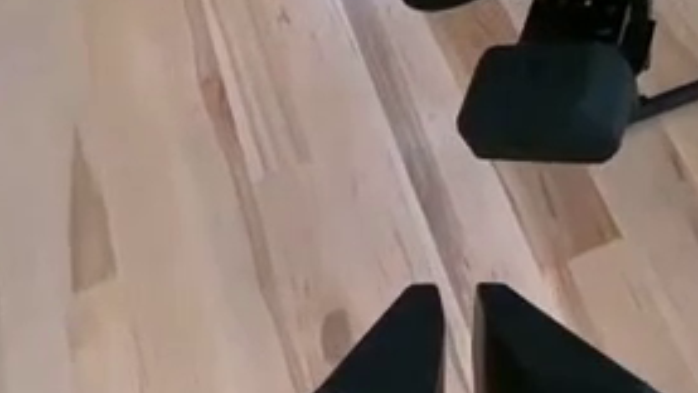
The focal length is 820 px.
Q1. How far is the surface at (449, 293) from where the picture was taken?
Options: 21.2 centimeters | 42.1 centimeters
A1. 42.1 centimeters

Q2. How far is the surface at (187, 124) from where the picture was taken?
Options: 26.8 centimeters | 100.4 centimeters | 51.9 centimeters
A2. 51.9 centimeters

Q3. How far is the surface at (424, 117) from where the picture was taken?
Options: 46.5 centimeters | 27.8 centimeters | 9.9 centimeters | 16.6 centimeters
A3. 46.5 centimeters

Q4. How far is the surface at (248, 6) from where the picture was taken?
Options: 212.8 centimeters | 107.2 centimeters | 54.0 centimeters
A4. 54.0 centimeters

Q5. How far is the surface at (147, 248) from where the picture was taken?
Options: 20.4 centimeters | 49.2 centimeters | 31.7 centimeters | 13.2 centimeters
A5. 49.2 centimeters

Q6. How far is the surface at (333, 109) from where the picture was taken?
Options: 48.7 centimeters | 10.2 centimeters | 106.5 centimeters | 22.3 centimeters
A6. 48.7 centimeters

